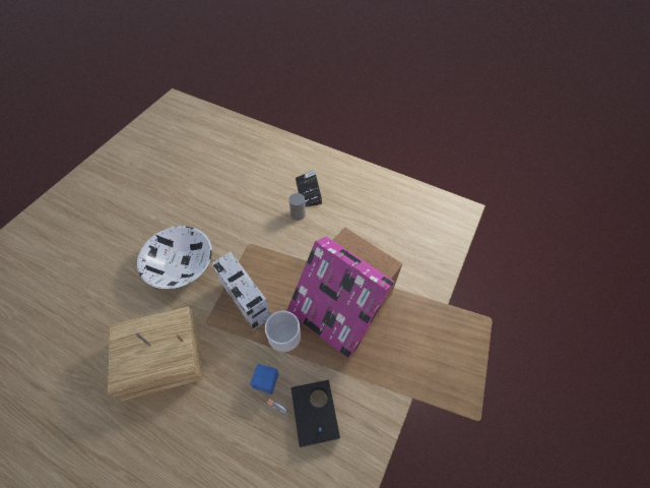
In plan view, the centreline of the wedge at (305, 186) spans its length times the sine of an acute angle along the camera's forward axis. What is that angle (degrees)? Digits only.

79

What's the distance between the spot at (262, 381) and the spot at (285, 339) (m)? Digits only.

0.10

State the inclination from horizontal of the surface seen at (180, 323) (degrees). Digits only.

0

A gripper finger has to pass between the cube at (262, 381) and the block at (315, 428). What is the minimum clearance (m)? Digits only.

0.03

